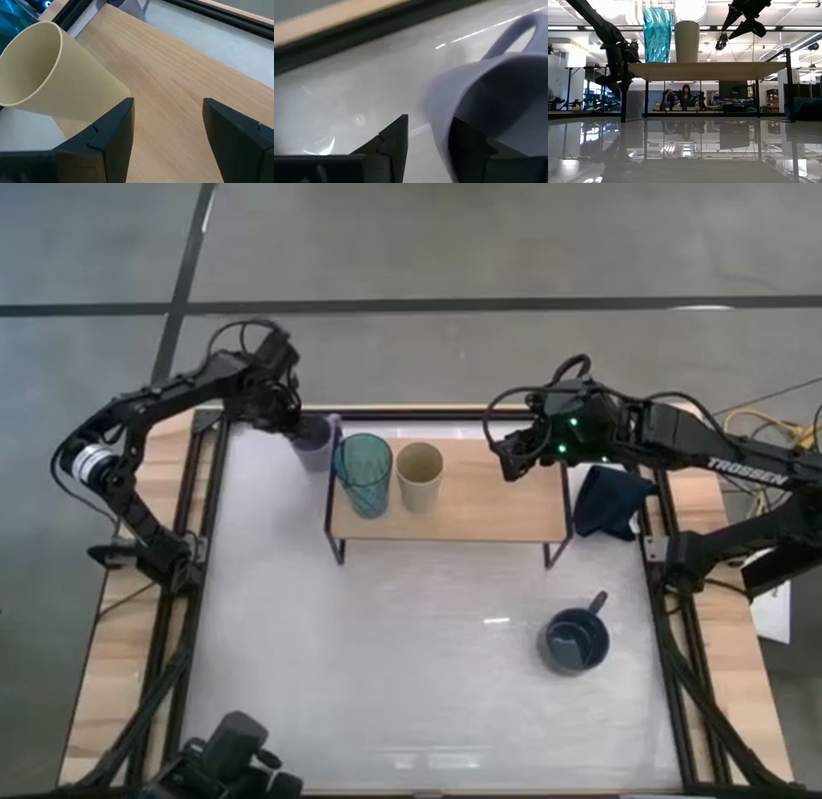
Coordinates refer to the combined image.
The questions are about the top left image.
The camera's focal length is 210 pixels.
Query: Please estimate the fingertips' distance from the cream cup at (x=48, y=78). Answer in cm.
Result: 9.4
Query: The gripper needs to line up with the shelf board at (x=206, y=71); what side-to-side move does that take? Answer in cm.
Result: 5.0 right
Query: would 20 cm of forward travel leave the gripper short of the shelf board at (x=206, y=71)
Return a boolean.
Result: False
